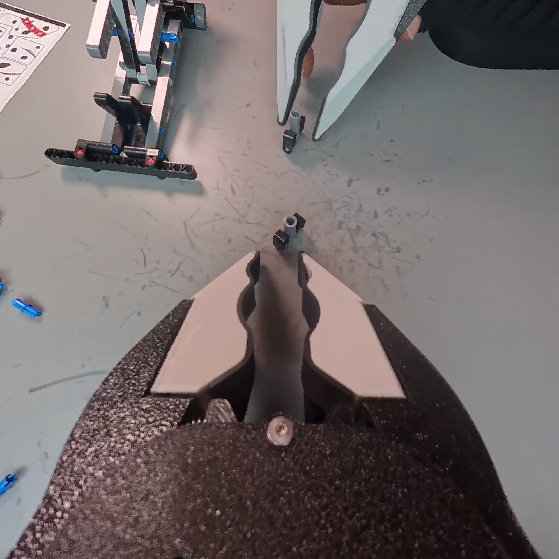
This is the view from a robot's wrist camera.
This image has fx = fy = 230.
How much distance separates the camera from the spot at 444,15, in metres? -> 0.197 m.
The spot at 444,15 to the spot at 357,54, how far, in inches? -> 5.6 in.
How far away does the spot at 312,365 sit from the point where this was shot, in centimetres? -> 7.1 cm.
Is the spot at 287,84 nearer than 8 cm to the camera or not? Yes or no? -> No.
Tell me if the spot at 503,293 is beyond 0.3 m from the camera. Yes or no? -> No.
